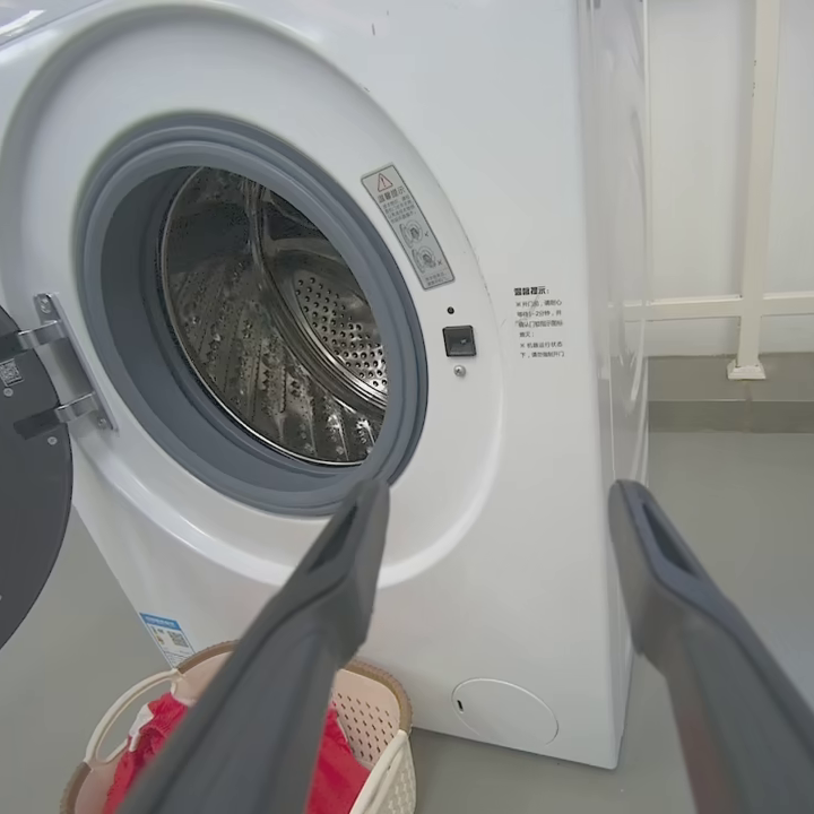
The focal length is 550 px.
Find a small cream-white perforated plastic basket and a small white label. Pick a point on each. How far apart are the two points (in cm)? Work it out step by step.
Small cream-white perforated plastic basket: at (369, 696), depth ≈ 49.7 cm
Small white label: at (539, 318), depth ≈ 31.9 cm
Gap in the image plane ≈ 34.2 cm
Depth gap = 49.7 - 31.9 = 17.8 cm
Total distance = √(gap in the image plane² + depth gap²) = √(34.2² + 17.8²) = 38.6 cm
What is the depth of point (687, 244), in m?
0.99
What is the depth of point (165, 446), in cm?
50.3
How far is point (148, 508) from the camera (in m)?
0.53
